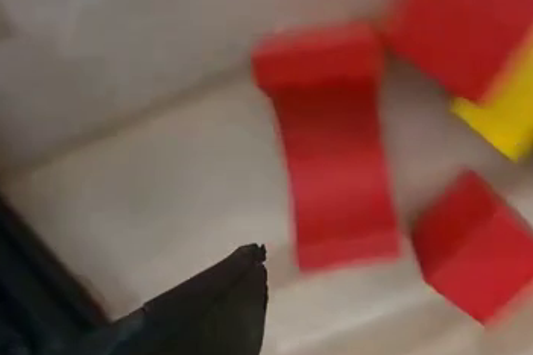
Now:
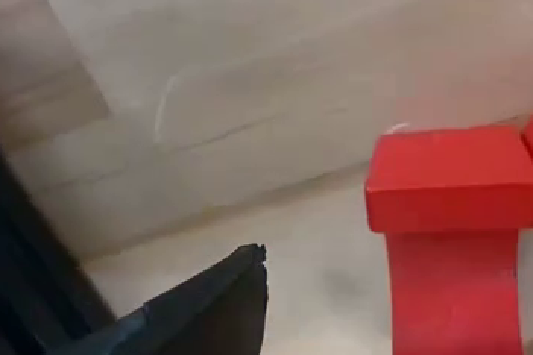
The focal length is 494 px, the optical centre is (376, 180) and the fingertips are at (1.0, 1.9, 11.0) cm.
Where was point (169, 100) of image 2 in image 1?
[70, 18]
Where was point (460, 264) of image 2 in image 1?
[331, 120]
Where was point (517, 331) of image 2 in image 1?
[382, 166]
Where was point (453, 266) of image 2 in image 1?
[325, 122]
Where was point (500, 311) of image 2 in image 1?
[368, 152]
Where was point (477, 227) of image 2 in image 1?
[336, 77]
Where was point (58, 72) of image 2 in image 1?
out of view
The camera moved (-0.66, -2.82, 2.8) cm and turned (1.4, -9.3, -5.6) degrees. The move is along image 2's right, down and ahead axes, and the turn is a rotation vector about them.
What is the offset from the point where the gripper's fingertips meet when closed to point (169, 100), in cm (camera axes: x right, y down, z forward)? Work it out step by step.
Match in image 1: (70, 18)
Lens distortion: small
With the camera's turn undone = (70, 18) rotated by (-1.4, 9.3, 5.6) degrees = (188, 20)
Disparity in y = 20 - 100 = -80 px
Pixels from centre = 20 - 180 = -160 px
Depth = (focal length × move down - pixels from centre × move ahead) / disparity = (494 × (-2.82) - (-160) × 2.8) / (-80) = (-1393.08 - (-448)) / (-80) = -945.08 / (-80) = 11.8 cm
Right of the camera = (x - centre x) × depth / focal length = (169 - 376) × 11.8 / 494 = -4.9 cm
Down from the camera = (y - centre y) × depth / focal length = (100 - 180) × 11.8 / 494 = -1.9 cm
Offset = (right, down, depth) - fingertips = (-4.9, -1.9, 11.8) - (1.0, 1.9, 11.0) = (-5.9, -3.8, 0.8) cm
Between the fingers? no
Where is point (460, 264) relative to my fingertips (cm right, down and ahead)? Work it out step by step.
Match in image 1: (331, 120)
Lens distortion: small
With the camera's turn undone = (331, 120) rotated by (-1.4, 9.3, 5.6) degrees = (417, 132)
Disparity in y = 132 - 264 = -132 px
Pixels from centre = 132 - 180 = -48 px
Depth = (focal length × move down - pixels from centre × move ahead) / disparity = (494 × (-2.82) - (-48) × 2.8) / (-132) = (-1393.08 - (-134.4)) / (-132) = -1258.68 / (-132) = 9.5 cm
Right of the camera = (x - centre x) × depth / focal length = (460 - 376) × 9.5 / 494 = 1.6 cm
Down from the camera = (y - centre y) × depth / focal length = (264 - 180) × 9.5 / 494 = 1.6 cm
Offset = (right, down, depth) - fingertips = (1.6, 1.6, 9.5) - (1.0, 1.9, 11.0) = (0.6, -0.3, -1.5) cm
Between the fingers? yes
